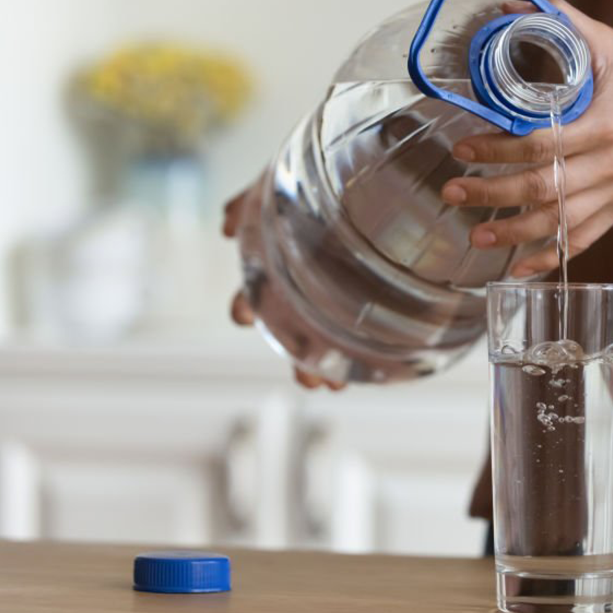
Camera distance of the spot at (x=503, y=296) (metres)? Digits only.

1.027

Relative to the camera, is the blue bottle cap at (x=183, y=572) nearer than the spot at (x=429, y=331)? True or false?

True

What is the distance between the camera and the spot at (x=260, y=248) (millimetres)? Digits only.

1403

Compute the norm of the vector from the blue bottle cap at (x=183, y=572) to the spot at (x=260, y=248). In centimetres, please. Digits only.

32.9

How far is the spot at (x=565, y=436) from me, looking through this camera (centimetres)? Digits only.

101.7

